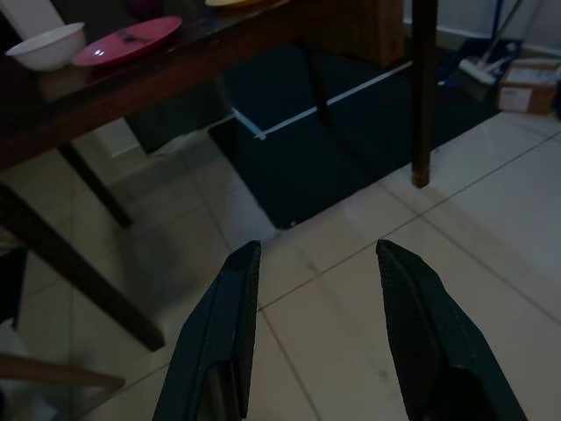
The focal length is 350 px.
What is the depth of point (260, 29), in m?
0.620
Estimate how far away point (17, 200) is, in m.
0.619
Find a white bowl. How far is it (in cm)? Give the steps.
Location: (47, 52)
Endpoints: (19, 62), (84, 38)
Size in the image = √((84 − 19)² + (62 − 38)²) = 69 px
Physical size ≈ 12.9 cm
Depth = focal length × physical size ÷ size in the image = 350 × 12.9 ÷ 69 = 65.4 cm
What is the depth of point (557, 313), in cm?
73.2
